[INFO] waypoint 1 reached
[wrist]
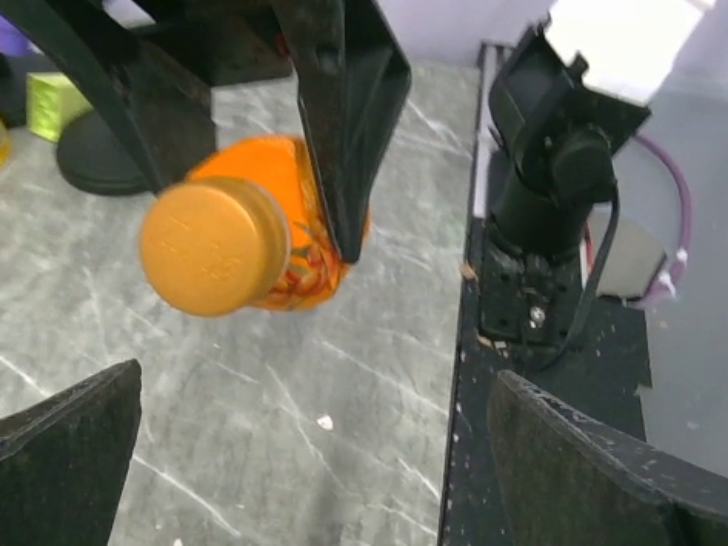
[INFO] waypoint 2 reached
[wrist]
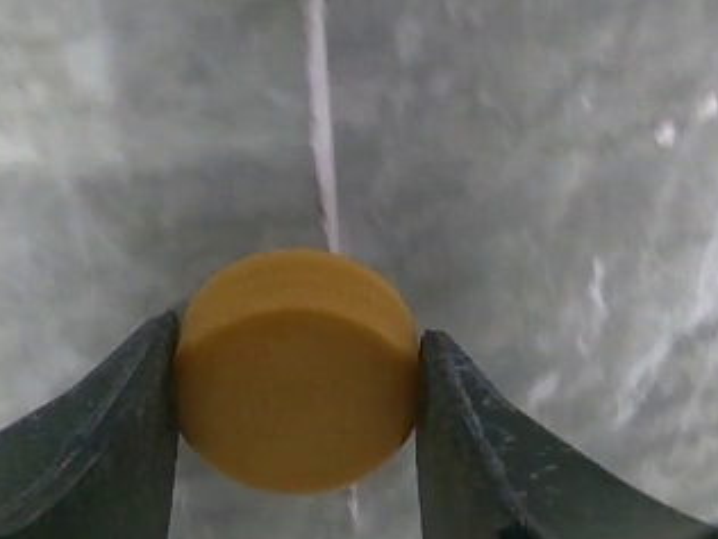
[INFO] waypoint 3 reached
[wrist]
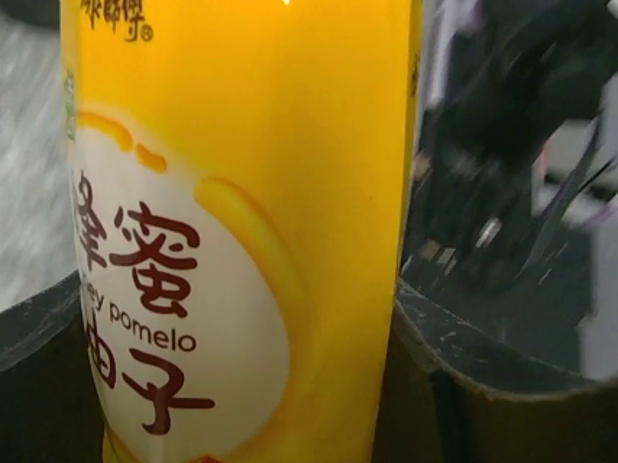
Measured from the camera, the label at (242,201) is 6 cm away.
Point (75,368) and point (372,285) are 5 cm apart.
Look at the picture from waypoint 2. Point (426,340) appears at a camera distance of 14 cm.
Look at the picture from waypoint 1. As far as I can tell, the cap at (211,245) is 17 cm from the camera.
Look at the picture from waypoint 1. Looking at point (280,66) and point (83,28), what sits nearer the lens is point (83,28).
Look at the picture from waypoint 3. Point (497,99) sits 34 cm from the camera.
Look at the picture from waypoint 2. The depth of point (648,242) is 18 cm.
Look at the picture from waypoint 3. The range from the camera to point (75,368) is 9 cm.
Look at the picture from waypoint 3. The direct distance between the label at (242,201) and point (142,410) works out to 4 cm.
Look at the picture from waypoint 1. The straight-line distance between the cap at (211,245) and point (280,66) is 11 cm.
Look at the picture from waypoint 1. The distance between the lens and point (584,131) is 35 cm.
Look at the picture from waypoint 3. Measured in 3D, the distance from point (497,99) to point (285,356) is 31 cm.
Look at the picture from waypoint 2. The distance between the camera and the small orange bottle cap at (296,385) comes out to 13 cm.
